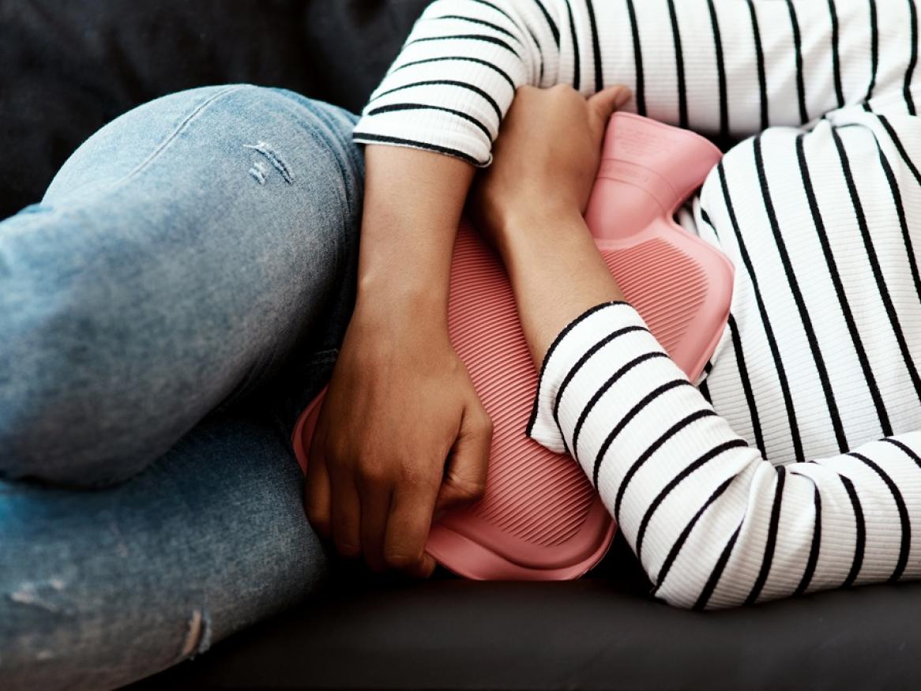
Question: Depth to the pink hot water bottle, please. Answer in a sentence.
Answer: The pink hot water bottle is at a depth of 28.7 inches.

Question: Give an estimate of the overall length of the pink hot water bottle. Answer in a sentence.
Answer: The longest measurement of the pink hot water bottle is around 11.6 inches.

